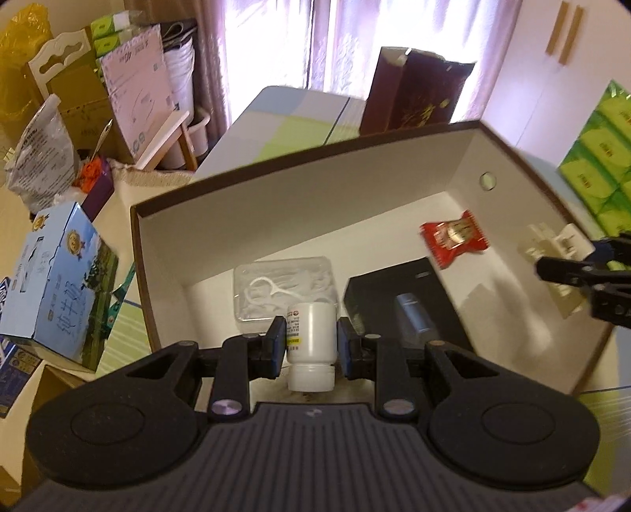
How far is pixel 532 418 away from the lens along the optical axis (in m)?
0.044

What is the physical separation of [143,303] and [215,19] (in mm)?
1339

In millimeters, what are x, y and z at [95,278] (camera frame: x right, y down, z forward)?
(-428, 51, 467)

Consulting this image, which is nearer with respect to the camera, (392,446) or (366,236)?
(392,446)

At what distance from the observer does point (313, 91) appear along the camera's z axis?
1.568ft

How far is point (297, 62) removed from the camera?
1118 mm

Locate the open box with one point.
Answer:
(275, 189)

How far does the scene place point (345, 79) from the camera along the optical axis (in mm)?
1180

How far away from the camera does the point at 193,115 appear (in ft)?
4.146

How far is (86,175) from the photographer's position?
63.6 cm

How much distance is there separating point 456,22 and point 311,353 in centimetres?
131.8

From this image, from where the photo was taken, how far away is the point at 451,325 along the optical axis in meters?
0.208

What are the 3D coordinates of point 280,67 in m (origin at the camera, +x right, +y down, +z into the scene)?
(-0.137, -0.844, 1.140)

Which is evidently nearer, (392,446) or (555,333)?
(392,446)

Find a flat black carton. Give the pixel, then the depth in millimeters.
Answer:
[402,303], 215 millimeters

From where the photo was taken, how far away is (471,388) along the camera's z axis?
0.061 meters

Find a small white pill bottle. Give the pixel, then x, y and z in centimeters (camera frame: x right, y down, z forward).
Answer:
(311, 335), at (0.0, 3.8, 13.1)

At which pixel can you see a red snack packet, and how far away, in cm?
[453,238], 28.1 cm

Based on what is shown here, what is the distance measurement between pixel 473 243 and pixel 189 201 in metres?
0.278

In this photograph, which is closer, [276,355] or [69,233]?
[276,355]

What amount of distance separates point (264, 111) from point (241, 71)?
0.983 m
